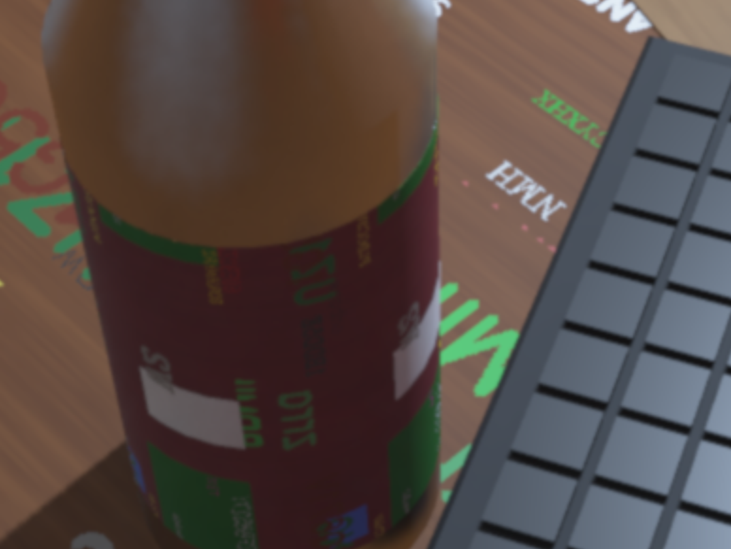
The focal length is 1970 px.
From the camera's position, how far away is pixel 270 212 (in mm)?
326

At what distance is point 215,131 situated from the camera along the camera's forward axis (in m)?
0.315

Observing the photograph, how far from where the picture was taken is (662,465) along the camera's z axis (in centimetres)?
41.9

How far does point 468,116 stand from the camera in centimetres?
51.2

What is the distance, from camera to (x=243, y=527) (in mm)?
399

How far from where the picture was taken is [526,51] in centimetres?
52.6

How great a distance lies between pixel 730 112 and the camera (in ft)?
1.607

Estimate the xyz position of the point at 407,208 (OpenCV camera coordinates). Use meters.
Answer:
(0.007, -0.012, 0.346)

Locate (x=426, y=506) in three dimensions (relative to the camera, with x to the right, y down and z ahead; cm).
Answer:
(1.3, 5.0, 42.6)

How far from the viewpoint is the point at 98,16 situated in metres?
0.318

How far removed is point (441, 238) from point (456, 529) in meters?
0.094

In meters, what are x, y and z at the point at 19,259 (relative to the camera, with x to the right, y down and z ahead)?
(-0.084, -0.004, 0.485)

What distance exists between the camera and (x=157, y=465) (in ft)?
1.304
